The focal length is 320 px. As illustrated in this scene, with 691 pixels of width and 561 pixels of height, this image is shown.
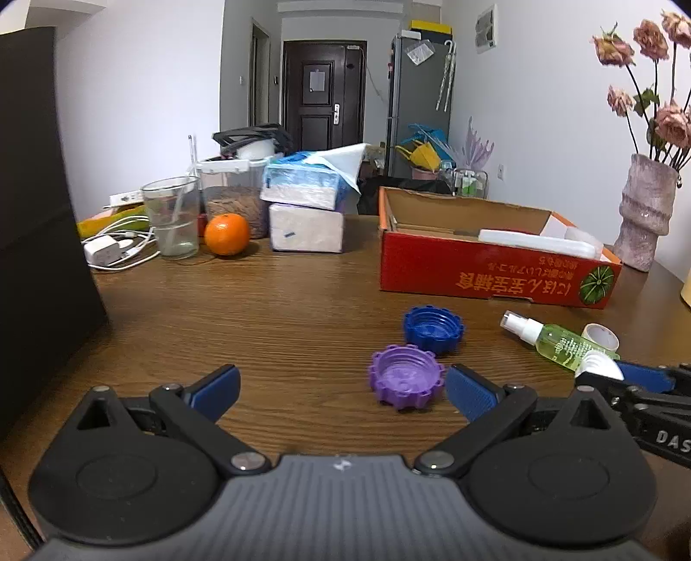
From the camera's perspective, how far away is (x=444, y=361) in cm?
26.3

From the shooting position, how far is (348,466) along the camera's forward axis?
5.8 cm

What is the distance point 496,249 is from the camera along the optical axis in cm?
31.5

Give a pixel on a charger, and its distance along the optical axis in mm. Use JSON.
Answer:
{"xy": [106, 253], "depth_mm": 384}

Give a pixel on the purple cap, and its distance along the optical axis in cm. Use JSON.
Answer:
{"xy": [407, 382], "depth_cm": 22.8}

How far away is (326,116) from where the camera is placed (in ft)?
13.781

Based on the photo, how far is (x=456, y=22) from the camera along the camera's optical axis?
2094 millimetres

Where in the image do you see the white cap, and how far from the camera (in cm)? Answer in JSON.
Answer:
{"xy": [600, 367], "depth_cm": 16.3}

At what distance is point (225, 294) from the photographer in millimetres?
345

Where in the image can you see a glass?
(173, 218)

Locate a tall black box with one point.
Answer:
(39,225)

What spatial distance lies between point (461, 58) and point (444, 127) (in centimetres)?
71.8

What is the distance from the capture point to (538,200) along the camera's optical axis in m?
1.325

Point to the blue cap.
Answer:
(433, 329)

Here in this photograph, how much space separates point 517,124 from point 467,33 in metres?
1.265

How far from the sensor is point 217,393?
0.114 meters

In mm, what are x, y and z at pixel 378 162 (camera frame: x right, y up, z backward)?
(436, 1596, -3912)

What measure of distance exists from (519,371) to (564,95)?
4.667ft

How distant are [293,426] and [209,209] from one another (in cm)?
38.2

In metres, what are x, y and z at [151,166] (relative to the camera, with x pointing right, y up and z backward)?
(-1.724, 1.088, -2.380)

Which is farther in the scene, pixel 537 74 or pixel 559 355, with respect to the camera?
pixel 537 74

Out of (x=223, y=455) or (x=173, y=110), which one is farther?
(x=173, y=110)

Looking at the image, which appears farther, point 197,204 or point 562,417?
point 197,204
